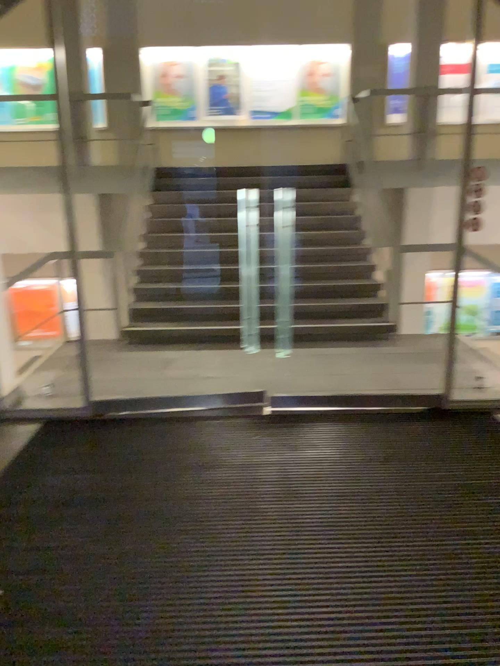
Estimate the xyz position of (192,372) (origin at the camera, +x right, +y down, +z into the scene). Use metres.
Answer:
(-0.48, 0.39, 4.70)

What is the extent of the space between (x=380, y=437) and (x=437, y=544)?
3.61 feet

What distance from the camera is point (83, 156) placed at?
11.5ft

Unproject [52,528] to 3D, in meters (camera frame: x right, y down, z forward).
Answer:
(-0.93, 0.96, 2.62)

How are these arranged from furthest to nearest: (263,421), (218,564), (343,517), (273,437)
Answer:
1. (263,421)
2. (273,437)
3. (343,517)
4. (218,564)

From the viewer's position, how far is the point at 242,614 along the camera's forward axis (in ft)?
6.85

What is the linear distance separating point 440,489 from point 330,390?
143 centimetres

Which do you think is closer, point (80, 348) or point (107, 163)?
point (107, 163)

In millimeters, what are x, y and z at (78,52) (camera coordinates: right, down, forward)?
(-1035, -1659, 3352)

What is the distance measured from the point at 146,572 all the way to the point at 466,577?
4.32ft

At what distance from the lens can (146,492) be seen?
293 cm

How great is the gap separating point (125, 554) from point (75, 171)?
7.68 ft

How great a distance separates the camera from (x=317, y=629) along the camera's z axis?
79.0 inches

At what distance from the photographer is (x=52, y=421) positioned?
3.82 meters

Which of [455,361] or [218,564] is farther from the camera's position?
[455,361]

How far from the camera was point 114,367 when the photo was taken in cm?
486

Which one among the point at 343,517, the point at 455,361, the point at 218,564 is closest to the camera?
the point at 218,564

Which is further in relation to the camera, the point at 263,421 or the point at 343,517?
the point at 263,421

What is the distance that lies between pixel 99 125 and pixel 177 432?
2.05 m

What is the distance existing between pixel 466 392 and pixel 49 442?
2.88 meters

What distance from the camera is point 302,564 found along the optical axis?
2.35 m

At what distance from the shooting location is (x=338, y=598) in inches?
84.9

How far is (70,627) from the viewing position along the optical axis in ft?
6.67
